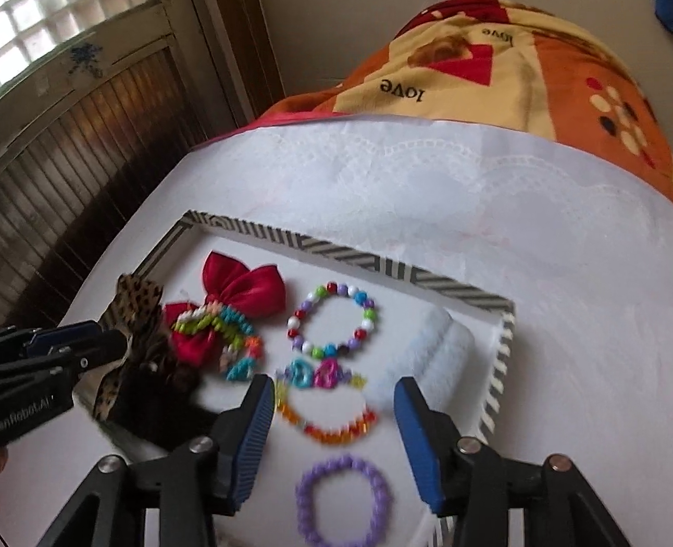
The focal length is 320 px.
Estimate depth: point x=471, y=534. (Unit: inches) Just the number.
1.7
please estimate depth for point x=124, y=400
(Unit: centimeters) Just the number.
17.2
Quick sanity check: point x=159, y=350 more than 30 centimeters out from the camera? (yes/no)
No.
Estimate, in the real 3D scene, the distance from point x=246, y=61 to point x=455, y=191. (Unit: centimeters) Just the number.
57.0
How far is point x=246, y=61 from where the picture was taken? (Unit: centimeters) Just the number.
56.4
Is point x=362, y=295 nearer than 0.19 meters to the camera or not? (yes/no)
No.
